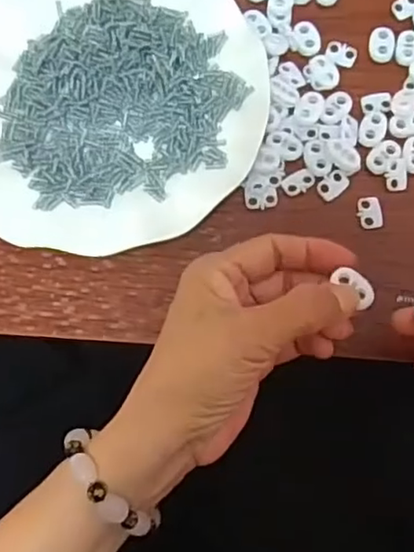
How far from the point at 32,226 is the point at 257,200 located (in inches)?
4.96

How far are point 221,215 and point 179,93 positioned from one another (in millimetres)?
76

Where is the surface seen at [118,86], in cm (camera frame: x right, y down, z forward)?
(-5.2, -11.2, 36.9)

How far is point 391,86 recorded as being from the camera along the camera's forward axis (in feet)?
1.209

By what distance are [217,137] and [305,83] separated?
0.221 ft

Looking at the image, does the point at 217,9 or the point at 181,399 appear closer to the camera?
the point at 181,399

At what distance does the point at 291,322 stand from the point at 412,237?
0.124 m

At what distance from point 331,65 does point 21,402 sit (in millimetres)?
324

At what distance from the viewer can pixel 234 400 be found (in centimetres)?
26.8

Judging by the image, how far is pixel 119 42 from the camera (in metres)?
0.371

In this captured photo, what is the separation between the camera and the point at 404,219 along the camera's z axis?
35.1cm

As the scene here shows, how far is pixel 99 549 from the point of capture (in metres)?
0.286

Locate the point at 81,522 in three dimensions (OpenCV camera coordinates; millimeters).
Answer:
(-52, 102, 263)

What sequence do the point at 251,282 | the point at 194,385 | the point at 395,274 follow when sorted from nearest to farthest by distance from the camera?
the point at 194,385 → the point at 251,282 → the point at 395,274

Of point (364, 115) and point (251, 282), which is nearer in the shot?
point (251, 282)

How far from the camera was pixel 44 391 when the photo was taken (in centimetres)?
47.6

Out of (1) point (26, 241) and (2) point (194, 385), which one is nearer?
(2) point (194, 385)

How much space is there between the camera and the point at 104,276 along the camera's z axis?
0.358m

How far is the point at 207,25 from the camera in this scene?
370mm

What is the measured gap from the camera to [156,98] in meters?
0.367

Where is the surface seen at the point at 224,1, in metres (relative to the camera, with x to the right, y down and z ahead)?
(0.010, -0.163, 0.367)

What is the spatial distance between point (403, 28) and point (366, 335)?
7.50 inches

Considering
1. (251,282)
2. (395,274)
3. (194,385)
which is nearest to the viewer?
(194,385)
